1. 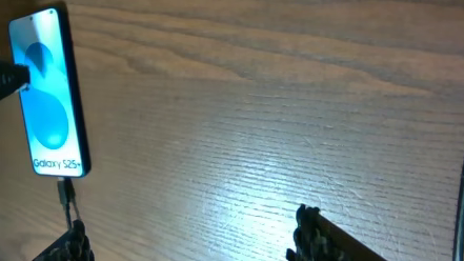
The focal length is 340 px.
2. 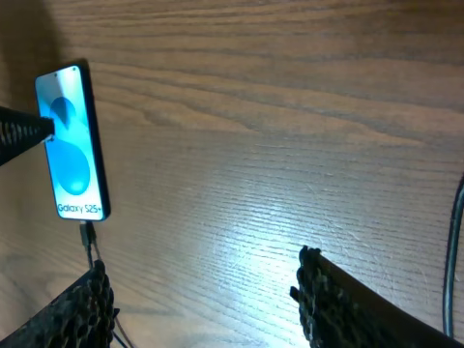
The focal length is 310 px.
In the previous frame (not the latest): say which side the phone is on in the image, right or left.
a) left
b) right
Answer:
a
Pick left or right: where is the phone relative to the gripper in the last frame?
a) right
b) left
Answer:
b
